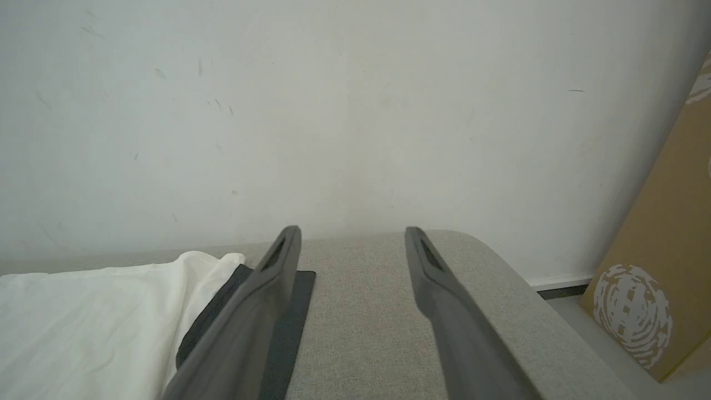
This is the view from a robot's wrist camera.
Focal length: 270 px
Estimate the camera's range to the surface at (x=620, y=61). Answer: 488 millimetres.
If I'm looking through this camera, how far away is the surface at (x=450, y=106)? Answer: 494 millimetres.
I need to know: is the surface at (x=563, y=130) nearer the camera than the surface at (x=499, y=62) is? (Y/N) Answer: N.
Which is the far one, the surface at (x=158, y=138) or the surface at (x=607, y=311)? Answer: The surface at (x=607, y=311).
Tell me how far into the scene the surface at (x=319, y=155) sits, measured from the camera. Answer: 510 millimetres.
